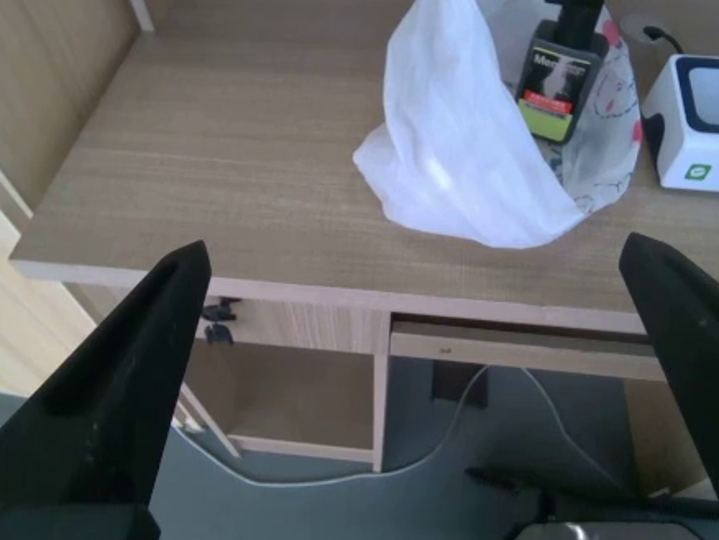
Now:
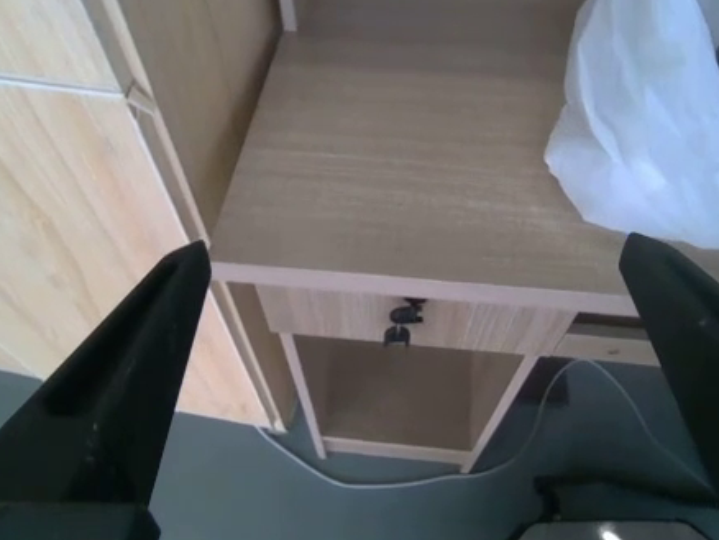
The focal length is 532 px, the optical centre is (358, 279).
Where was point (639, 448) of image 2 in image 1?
[552, 448]
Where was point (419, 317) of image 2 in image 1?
[232, 315]
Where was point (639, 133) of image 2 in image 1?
[426, 132]
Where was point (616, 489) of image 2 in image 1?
[526, 489]
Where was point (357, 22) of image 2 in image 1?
[217, 22]
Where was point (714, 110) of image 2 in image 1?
[492, 109]
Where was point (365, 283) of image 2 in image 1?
hidden
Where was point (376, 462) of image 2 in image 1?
[289, 460]
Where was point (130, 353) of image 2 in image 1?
on the gripper
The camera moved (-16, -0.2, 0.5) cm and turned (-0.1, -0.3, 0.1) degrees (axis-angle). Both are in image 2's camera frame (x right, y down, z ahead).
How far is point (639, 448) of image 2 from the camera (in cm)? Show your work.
In image 1: (552, 448)
Lens distortion: small
Corrected for the turn = (552, 448) rotated by (0.1, 0.3, -0.1) degrees = (555, 447)
Parallax in x = 555 − 639 = -84 px
Pixels from centre = 555 − 358 = 197 px
Depth = (focal length × move right − pixels from centre × move ahead) / parallax = (532 × (-16) − 197 × 0.5) / (-84) = (-8512 − 98.5) / (-84) = -8610.5 / (-84) = 102.5 cm
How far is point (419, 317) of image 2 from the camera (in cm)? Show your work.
In image 1: (232, 315)
Lens distortion: small
Corrected for the turn = (232, 315) rotated by (0.1, 0.3, -0.1) degrees = (235, 314)
Parallax in x = 235 − 419 = -184 px
Pixels from centre = 235 − 358 = -123 px
Depth = (focal length × move right − pixels from centre × move ahead) / parallax = (532 × (-16) − (-123) × 0.5) / (-184) = (-8512 − (-61.5)) / (-184) = -8450.5 / (-184) = 45.9 cm
